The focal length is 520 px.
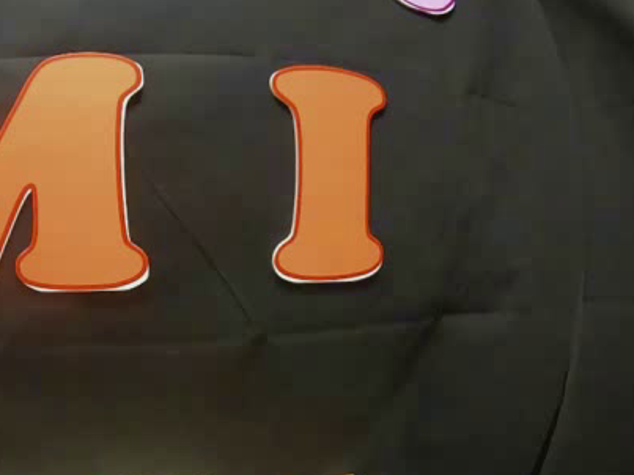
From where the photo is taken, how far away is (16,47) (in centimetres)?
45.0

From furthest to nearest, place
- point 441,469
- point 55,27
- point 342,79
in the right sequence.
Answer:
1. point 441,469
2. point 342,79
3. point 55,27

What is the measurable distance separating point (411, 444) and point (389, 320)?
245 millimetres

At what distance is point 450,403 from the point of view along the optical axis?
73.9cm

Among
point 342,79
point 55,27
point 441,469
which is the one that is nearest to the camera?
point 55,27

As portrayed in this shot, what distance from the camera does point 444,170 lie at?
0.685 metres

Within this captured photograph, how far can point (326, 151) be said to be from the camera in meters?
0.590

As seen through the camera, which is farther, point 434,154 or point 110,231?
point 434,154

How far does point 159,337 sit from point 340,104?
0.376 m

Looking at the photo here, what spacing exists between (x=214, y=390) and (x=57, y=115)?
0.399 meters

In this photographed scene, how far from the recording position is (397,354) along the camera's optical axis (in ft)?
2.227

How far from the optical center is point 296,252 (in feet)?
1.901

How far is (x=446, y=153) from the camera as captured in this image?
0.686 m

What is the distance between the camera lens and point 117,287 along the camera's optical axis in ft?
1.624

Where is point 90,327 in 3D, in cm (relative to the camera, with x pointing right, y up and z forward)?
(-24.1, -11.1, 49.5)

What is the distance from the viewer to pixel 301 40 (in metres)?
0.589

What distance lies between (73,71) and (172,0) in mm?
162

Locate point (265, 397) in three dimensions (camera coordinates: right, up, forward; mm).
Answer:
(-55, -222, 606)

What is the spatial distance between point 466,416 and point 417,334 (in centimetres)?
21.0

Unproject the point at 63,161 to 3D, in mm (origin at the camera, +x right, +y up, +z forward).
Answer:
(-246, 93, 457)

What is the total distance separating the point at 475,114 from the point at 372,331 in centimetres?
38.5

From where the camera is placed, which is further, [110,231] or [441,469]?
[441,469]
